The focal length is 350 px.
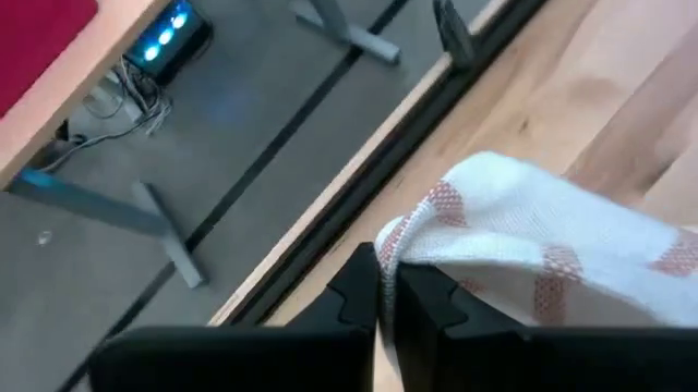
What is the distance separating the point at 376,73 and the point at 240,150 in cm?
63.4

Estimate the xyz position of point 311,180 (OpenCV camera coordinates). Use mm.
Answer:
(-151, -74, 1315)

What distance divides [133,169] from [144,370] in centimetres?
197.2

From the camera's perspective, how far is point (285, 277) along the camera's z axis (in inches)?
11.76

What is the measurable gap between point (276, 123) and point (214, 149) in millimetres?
315

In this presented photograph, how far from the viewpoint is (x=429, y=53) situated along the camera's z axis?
1.311 metres

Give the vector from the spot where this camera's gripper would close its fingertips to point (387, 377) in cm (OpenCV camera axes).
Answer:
(1.4, 10.3, 13.3)

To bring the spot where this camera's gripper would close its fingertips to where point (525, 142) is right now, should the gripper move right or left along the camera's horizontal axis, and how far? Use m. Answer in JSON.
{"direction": "right", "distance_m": 0.120}

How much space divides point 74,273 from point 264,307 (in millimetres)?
1930

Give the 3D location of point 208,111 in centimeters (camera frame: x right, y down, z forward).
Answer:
(-66.7, -41.2, 163.9)

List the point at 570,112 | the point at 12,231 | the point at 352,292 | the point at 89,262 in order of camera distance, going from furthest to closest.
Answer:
the point at 12,231, the point at 89,262, the point at 570,112, the point at 352,292

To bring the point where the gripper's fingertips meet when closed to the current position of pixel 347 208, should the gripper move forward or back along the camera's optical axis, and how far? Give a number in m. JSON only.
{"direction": "forward", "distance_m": 0.187}

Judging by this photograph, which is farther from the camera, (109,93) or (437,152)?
(109,93)

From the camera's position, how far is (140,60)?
167.9 centimetres

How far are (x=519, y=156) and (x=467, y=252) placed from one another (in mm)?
203

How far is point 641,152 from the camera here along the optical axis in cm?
22.9

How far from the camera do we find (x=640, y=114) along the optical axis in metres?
0.238

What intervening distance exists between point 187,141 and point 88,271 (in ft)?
2.601

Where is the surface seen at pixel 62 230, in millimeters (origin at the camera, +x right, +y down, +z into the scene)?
(-1564, 164, 1887)

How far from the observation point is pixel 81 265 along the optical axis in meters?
1.719

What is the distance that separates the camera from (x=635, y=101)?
242 mm

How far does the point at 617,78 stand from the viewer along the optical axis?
0.827 ft

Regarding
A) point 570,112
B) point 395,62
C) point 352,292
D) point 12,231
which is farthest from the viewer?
point 12,231

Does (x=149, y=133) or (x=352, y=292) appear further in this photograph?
(x=149, y=133)

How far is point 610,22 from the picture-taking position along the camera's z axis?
27.0cm

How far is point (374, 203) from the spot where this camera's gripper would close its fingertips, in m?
0.188

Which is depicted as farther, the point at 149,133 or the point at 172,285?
the point at 149,133
